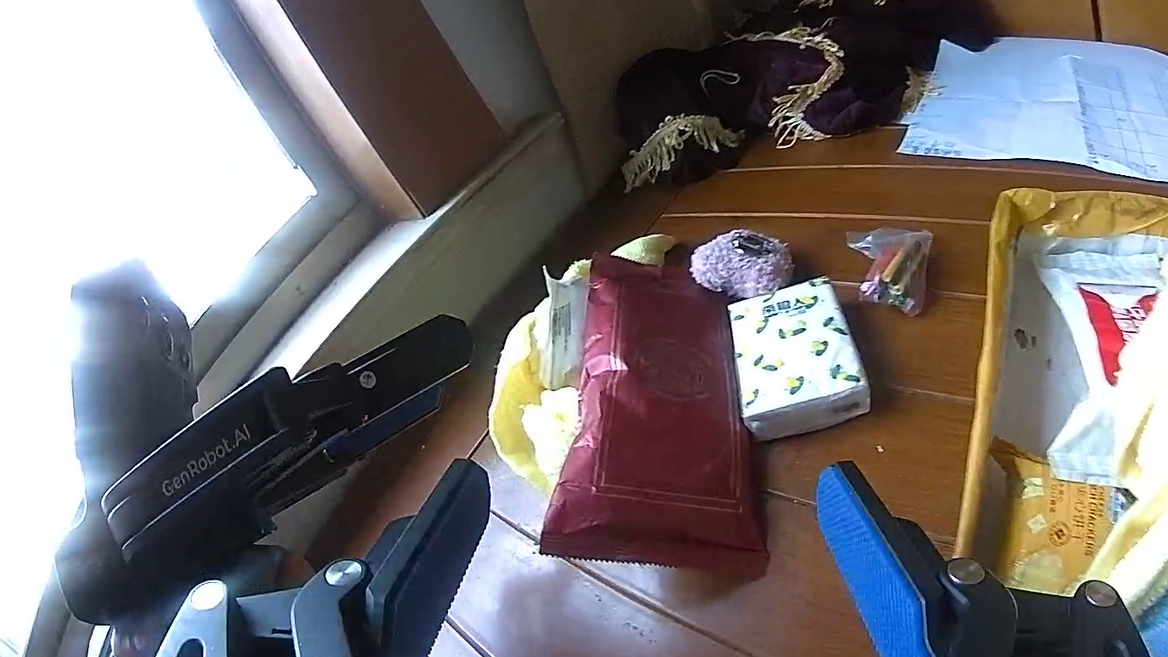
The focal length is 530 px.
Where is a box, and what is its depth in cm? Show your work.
Location: (798, 364)
Endpoints: (738, 377), (853, 342)
Size in the image = sqrt((853 - 738)**2 + (377 - 342)**2) = 120 px
Actual size ~ 5.4 cm
Depth = focal length * actual size / size in the image = 530 * 5.4 / 120 = 23.9 cm
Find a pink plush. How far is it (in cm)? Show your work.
Location: (742, 264)
Endpoints: (691, 273), (789, 254)
Size in the image = sqrt((789 - 691)**2 + (273 - 254)**2) = 100 px
Actual size ~ 5.7 cm
Depth = focal length * actual size / size in the image = 530 * 5.7 / 100 = 30.2 cm
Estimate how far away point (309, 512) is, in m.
0.312
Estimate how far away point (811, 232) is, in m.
0.321
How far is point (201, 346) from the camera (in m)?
0.322
